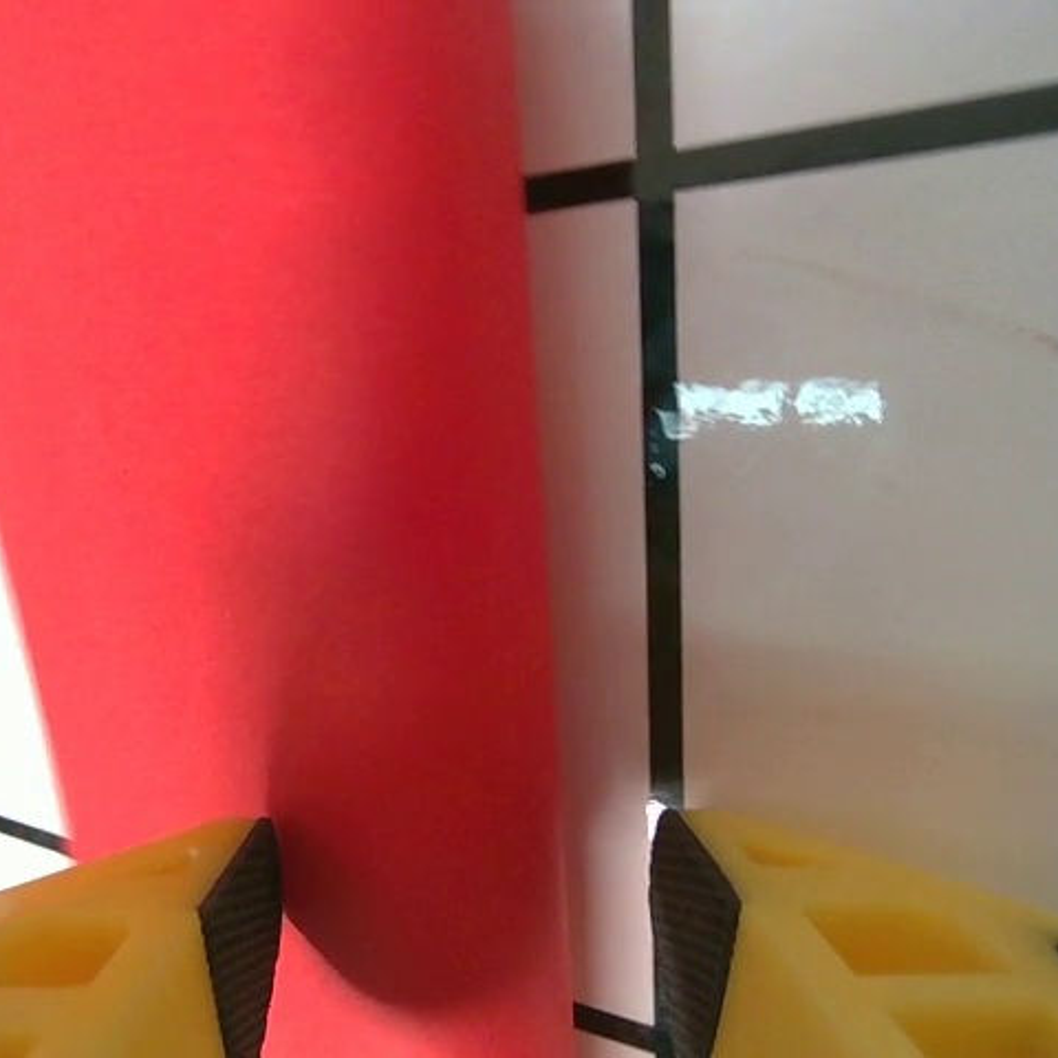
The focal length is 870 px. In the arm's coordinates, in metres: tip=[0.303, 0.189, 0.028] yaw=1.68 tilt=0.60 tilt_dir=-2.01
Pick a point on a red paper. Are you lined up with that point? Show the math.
Red paper: at (252, 441)
Where the gripper would land, going straight down: (485, 841)
Offset right in the image: about -0.025 m
Offset up in the image: about 0.044 m
Image right, in the arm's axes = (cos(yaw), sin(yaw)) = (cos(1.68), sin(1.68)) = (-0.109, 0.994)
Image up, in the arm's axes = (-sin(yaw), cos(yaw)) = (-0.994, -0.109)
Move = offset right * image right + offset up * image up = -0.025 * (-0.109, 0.994) + 0.044 * (-0.994, -0.109) = (-0.041, -0.030) m
Goal = tip + move = (0.303, 0.189) + (-0.041, -0.030) = (0.262, 0.159) m
Distance to move = sqrt((-0.041)^2 + (-0.030)^2) = 0.051 m
Lined up (within 0.02 m)? 0.051 >= 0.02, so no
